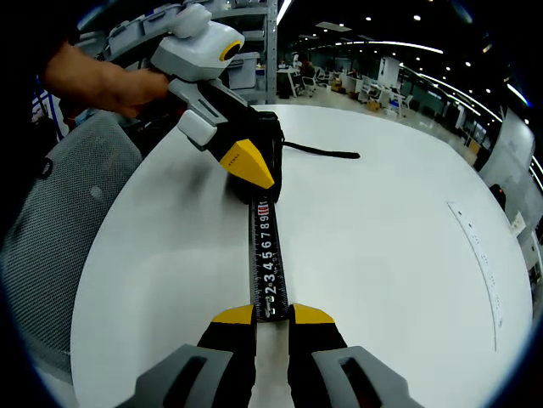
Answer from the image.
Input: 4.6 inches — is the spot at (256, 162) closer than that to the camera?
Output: No.
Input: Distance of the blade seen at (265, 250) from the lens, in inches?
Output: Depth: 5.3 inches.
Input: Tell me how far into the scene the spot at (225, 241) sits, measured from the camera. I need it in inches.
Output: That's 6.7 inches.
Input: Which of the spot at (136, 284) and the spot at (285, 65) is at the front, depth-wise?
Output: The spot at (136, 284), by the look of it.
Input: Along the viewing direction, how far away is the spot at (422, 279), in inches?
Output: About 5.4 inches.
